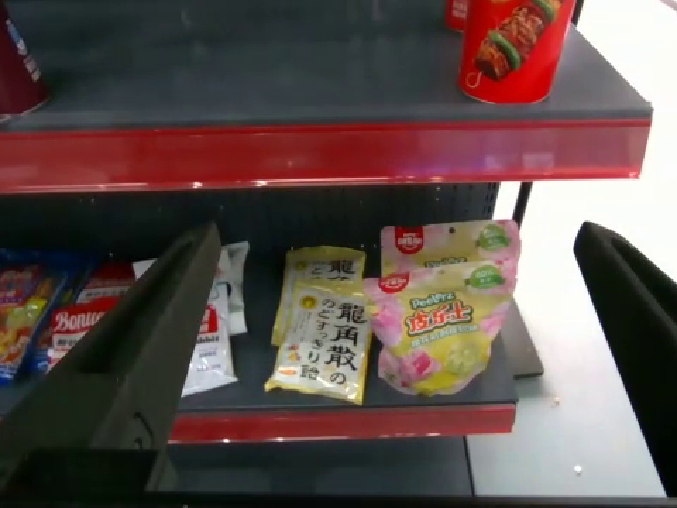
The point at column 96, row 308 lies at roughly 0.688 m from the camera.
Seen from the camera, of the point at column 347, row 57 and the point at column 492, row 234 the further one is the point at column 492, row 234.
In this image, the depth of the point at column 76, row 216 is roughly 0.792 m.
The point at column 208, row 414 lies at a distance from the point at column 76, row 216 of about 0.419 m.
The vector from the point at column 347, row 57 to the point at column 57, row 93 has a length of 0.220 m.
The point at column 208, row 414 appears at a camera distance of 0.618 m.
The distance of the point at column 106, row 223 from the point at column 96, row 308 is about 0.175 m.
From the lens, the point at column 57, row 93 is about 0.348 m away.
